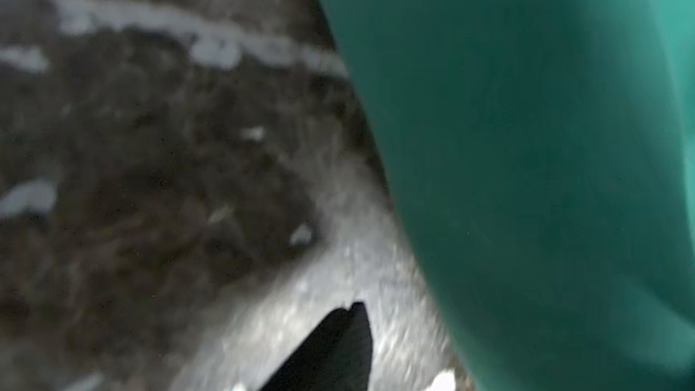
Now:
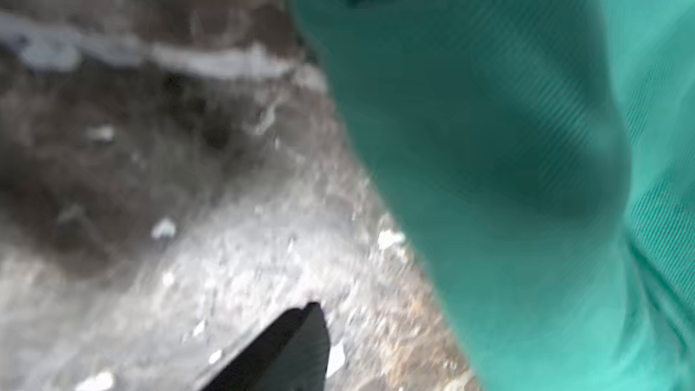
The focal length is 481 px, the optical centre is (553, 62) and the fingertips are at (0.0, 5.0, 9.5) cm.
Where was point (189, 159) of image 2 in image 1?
[327, 162]
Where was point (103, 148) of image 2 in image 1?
[254, 148]
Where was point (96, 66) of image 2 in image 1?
[253, 65]
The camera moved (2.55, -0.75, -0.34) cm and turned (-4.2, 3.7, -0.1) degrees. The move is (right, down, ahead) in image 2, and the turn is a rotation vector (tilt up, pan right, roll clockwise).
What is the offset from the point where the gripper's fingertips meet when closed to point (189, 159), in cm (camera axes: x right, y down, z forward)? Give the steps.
In image 1: (327, 162)
Lens distortion: small
Without the rotation = (327, 162) rotated by (4.2, -3.7, 0.1) degrees = (291, 128)
Shift in x = 291 - 189 = 102 px
Pixels from centre = 291 - 553 = -262 px
Depth = (focal length * move right - pixels from centre * move ahead) / shift = (481 * 2.55 - (-262) * (-0.34)) / 102 = (1226.55 - 89.08) / 102 = 1137.47 / 102 = 11.2 cm
Right of the camera: about -8.5 cm
Down from the camera: about 2.1 cm
Offset = (right, down, depth) - fingertips = (-8.5, 2.1, 11.2) - (0.0, 5.0, 9.5) = (-8.5, -2.9, 1.7) cm
Would the fingertips close on that exact spot? no
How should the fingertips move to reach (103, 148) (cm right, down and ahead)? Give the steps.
In image 1: (254, 148)
Lens distortion: small
Without the rotation = (254, 148) rotated by (4.2, -3.7, 0.1) degrees = (212, 114)
Shift in x = 212 - 103 = 109 px
Pixels from centre = 212 - 553 = -341 px
Depth = (focal length * move right - pixels from centre * move ahead) / shift = (481 * 2.55 - (-341) * (-0.34)) / 109 = (1226.55 - 115.94) / 109 = 1110.61 / 109 = 10.2 cm
Right of the camera = (x - centre x) * depth / focal length = (103 - 553) * 10.2 / 481 = -9.5 cm
Down from the camera = (y - centre y) * depth / focal length = (148 - 62) * 10.2 / 481 = 1.8 cm
Offset = (right, down, depth) - fingertips = (-9.5, 1.8, 10.2) - (0.0, 5.0, 9.5) = (-9.5, -3.2, 0.7) cm
Would the fingertips close on that exact spot? no
